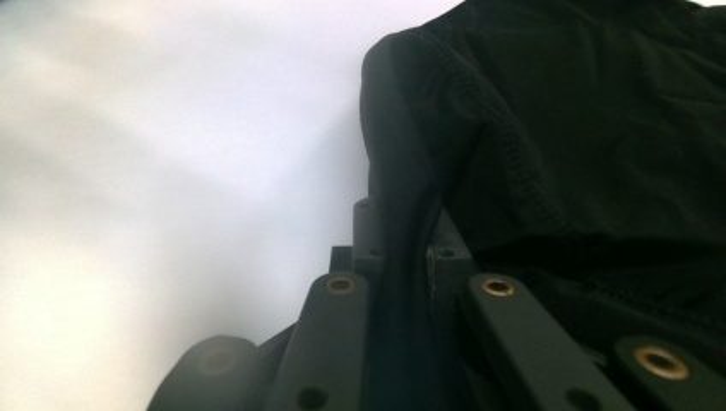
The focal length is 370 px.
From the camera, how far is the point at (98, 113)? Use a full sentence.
Seen from the camera, the point at (98, 113) lies at a depth of 15.6 cm.
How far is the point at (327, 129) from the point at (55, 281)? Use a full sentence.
The point at (327, 129) and the point at (55, 281) sit about 10.5 cm from each other.
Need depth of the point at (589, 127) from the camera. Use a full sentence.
The depth of the point at (589, 127) is 14.4 cm.
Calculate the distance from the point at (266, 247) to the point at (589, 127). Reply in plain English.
Straight-line distance, the point at (266, 247) to the point at (589, 127): 13.0 cm.
